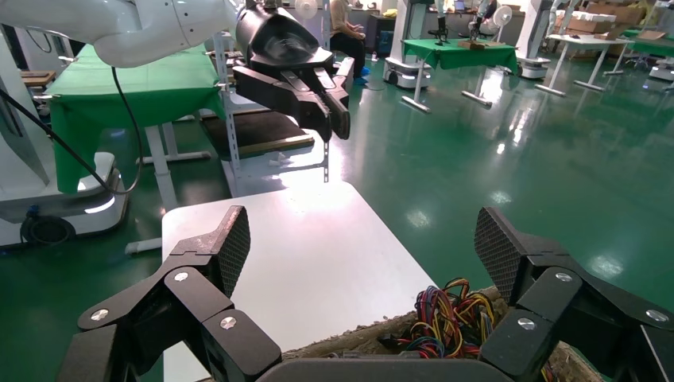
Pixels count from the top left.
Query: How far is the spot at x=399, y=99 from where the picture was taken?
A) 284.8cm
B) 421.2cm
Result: B)
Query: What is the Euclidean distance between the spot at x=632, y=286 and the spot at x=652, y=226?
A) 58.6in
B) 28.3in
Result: B)
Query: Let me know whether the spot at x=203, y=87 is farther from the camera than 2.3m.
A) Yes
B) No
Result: B)
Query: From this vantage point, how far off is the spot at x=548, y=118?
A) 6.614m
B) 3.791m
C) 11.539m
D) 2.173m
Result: B)
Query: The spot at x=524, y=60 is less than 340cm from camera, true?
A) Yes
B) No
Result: B)
